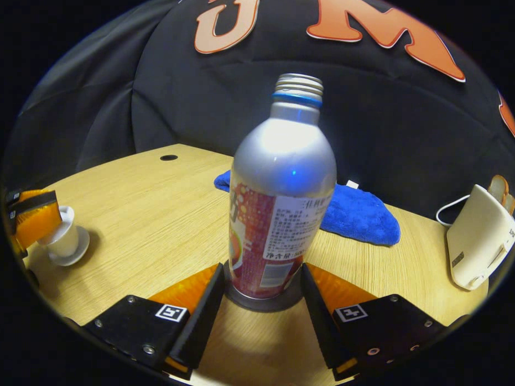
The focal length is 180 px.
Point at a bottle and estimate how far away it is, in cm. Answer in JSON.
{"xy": [284, 168], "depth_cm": 7.4}
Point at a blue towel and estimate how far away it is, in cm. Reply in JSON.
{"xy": [360, 219], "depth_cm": 24.1}
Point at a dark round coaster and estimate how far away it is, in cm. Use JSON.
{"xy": [279, 303], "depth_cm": 12.9}
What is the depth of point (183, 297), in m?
0.084
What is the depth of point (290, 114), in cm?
7.8
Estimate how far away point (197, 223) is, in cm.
22.1
